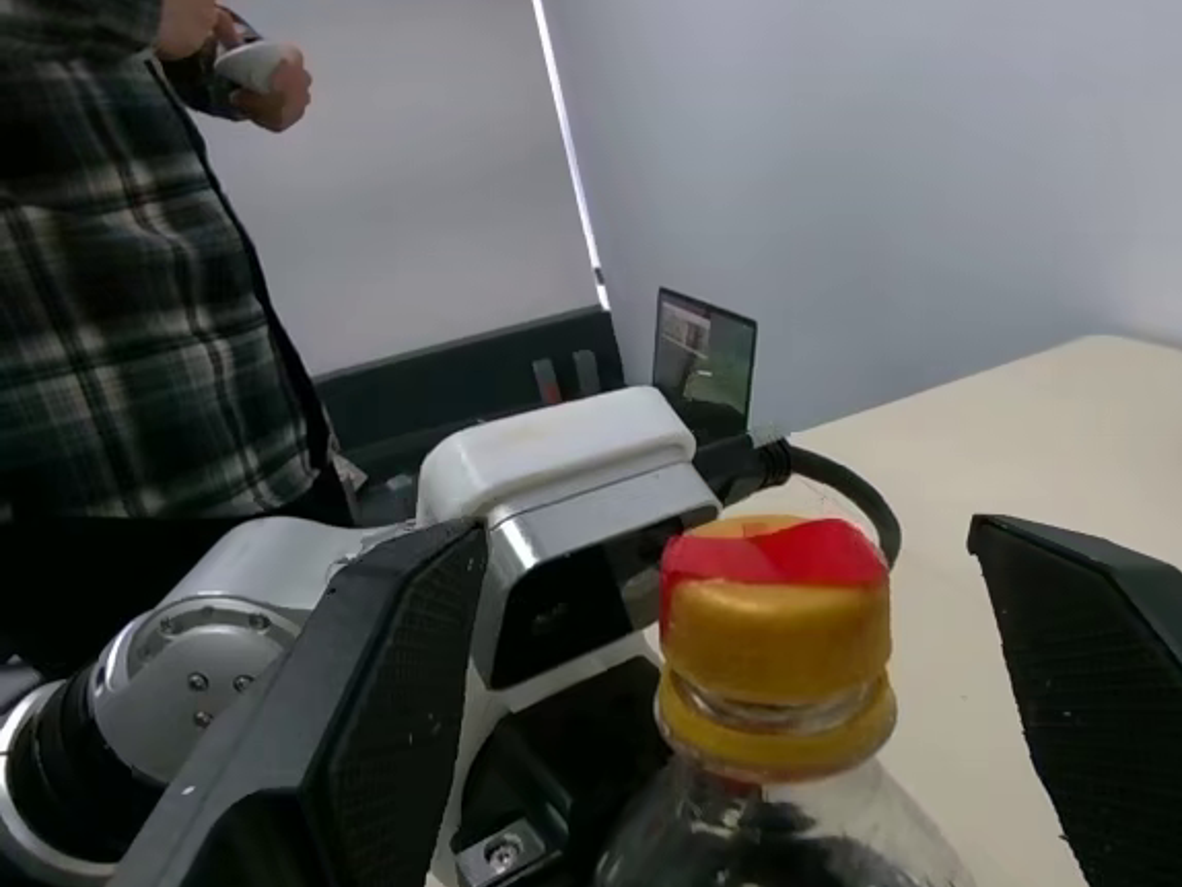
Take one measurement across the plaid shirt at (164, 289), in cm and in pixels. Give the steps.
True size ≈ 41.0 cm
Edges: (164, 66), (164, 515)
Size in pixels = 515 - 66 = 449 px
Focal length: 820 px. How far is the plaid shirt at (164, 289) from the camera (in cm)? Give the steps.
Distance from the camera = focal length * true size / size in pixels = 820 * 41.0 / 449 = 74.9 cm
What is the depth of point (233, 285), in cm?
75.8
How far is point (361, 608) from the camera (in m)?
0.073
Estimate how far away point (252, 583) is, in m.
0.216
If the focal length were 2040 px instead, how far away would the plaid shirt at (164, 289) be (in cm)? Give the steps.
Distance from the camera = focal length * true size / size in pixels = 2040 * 41.0 / 449 = 186.3 cm
